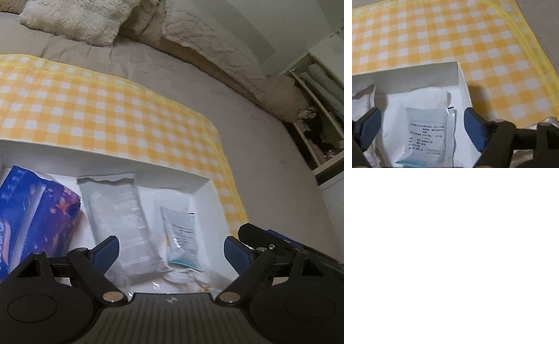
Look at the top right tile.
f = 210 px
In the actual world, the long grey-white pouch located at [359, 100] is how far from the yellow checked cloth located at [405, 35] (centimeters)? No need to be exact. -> 17 centimetres.
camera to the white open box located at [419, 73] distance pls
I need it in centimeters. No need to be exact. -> 29 centimetres.
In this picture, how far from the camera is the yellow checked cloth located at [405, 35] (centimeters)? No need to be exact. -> 40 centimetres.
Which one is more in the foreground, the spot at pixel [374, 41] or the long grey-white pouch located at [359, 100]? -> The long grey-white pouch located at [359, 100].
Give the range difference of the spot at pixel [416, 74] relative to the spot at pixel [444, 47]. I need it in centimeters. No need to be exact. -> -8 centimetres.
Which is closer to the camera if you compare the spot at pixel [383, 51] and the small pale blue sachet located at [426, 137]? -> The small pale blue sachet located at [426, 137].
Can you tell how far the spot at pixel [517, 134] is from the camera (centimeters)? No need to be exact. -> 9 centimetres.
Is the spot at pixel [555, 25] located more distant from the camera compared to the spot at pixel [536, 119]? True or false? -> True.
